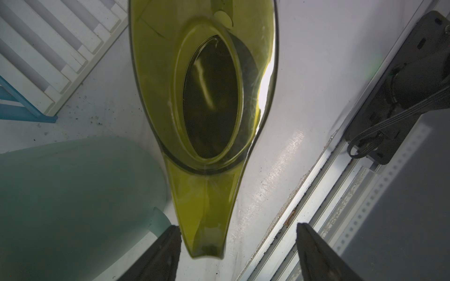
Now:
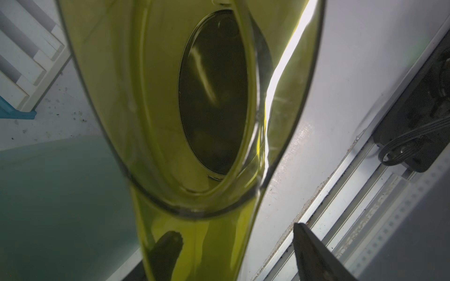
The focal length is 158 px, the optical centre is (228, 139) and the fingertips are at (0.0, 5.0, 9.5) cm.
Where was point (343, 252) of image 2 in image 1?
[324, 235]
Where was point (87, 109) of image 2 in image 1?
[104, 114]
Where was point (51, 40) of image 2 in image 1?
[77, 57]
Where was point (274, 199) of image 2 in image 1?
[264, 190]
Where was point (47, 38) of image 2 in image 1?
[74, 55]
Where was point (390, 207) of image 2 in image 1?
[361, 196]
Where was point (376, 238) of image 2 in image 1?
[352, 223]
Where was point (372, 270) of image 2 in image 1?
[351, 252]
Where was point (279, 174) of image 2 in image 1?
[268, 169]
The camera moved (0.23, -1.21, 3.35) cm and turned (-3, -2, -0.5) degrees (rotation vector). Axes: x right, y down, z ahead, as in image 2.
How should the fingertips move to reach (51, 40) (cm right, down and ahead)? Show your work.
In image 1: (77, 57)
Lens distortion: small
With the camera's turn undone = (77, 57) rotated by (3, 2, 0.5) degrees = (84, 48)
Shift in x = 84 − 51 = 33 px
Pixels from centre = 84 − 228 = -144 px
Depth = (focal length × move right − pixels from centre × move ahead) ÷ shift = (158 × 0.23 − (-144) × 3.35) ÷ 33 = (36.34 − (-482.4)) ÷ 33 = 518.74 ÷ 33 = 15.7 cm
Right of the camera ≈ -17.7 cm
Down from the camera ≈ -9.4 cm
From the fingertips = (right, down, depth) − fingertips = (-17.7, -9.4, 15.7) − (0.0, 5.0, 9.5) = (-17.7, -14.4, 6.2) cm
If I closed now, would that point be between the fingertips? no
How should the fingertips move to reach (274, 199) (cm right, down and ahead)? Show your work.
In image 1: (264, 190)
Lens distortion: small
With the camera's turn undone = (264, 190) rotated by (3, 2, 0.5) degrees = (269, 182)
Shift in y = 182 − 199 = -17 px
Pixels from centre = 182 − 139 = 43 px
Depth = (focal length × move down − pixels from centre × move ahead) ÷ shift = (158 × (-1.21) − 43 × 3.35) ÷ (-17) = (-191.18 − 144.05) ÷ (-17) = -335.23 ÷ (-17) = 19.7 cm
Right of the camera ≈ 5.7 cm
Down from the camera ≈ 6.9 cm
From the fingertips = (right, down, depth) − fingertips = (5.7, 6.9, 19.7) − (0.0, 5.0, 9.5) = (5.7, 1.9, 10.2) cm
If I closed now, would that point be between the fingertips? no
